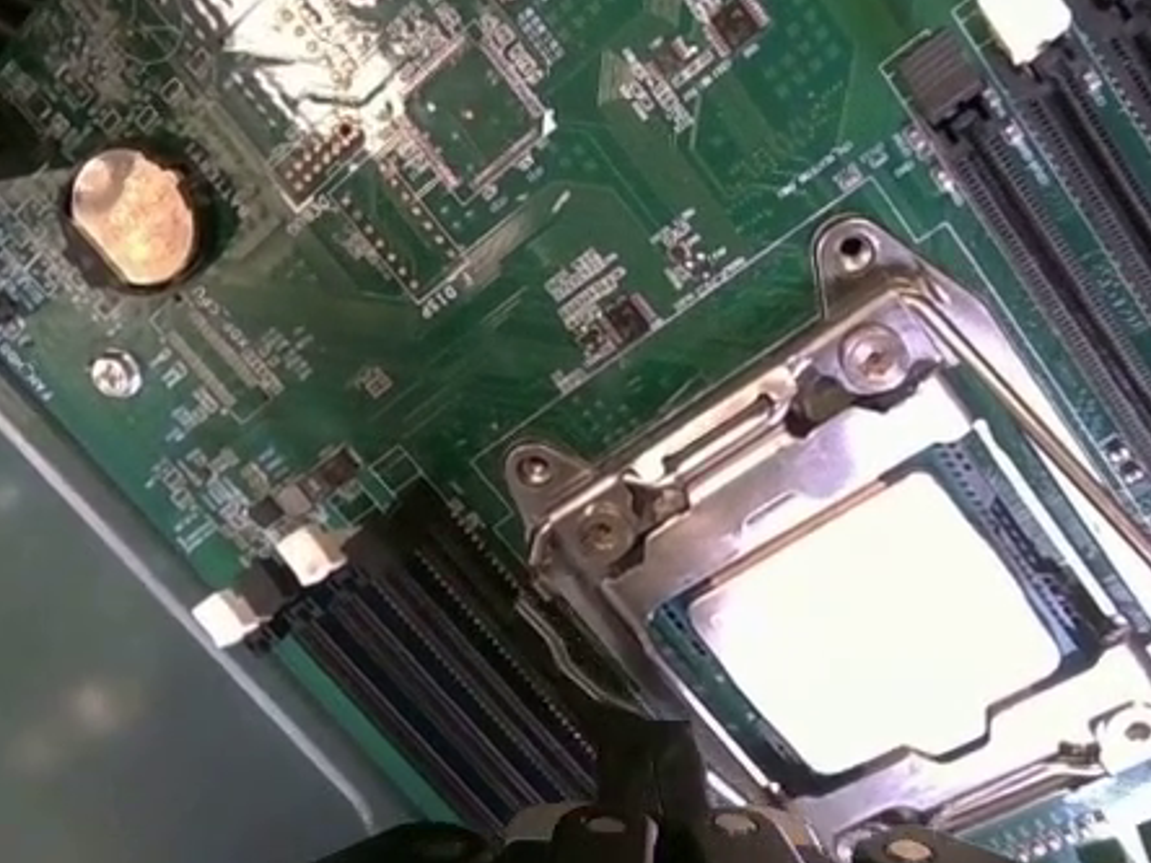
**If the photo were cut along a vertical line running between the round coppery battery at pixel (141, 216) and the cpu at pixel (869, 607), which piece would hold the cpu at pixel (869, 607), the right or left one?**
right

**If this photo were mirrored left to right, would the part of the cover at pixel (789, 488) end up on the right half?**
no

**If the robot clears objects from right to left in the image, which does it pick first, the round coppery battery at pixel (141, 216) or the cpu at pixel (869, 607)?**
the cpu

